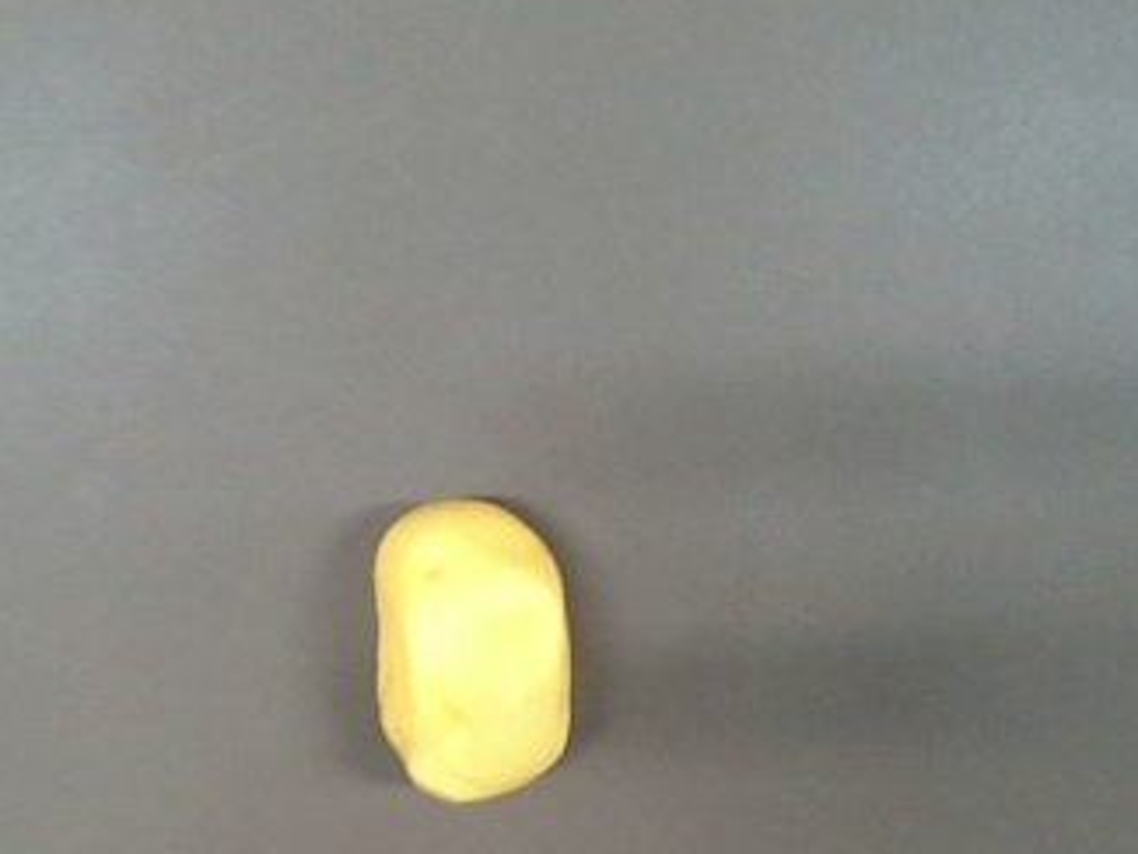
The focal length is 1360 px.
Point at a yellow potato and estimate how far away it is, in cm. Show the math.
Position in the image: (470, 600)
Edge pixels: (468, 501), (478, 798)
Span in the image = sqrt((478 - 468)^2 + (798 - 501)^2) = 297 px
Actual span: about 8.7 cm
Distance from the camera = focal length * actual span / span in the image = 1360 * 8.7 / 297 = 39.8 cm
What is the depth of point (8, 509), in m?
0.427
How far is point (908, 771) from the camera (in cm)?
44.1
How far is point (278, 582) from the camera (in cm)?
43.1
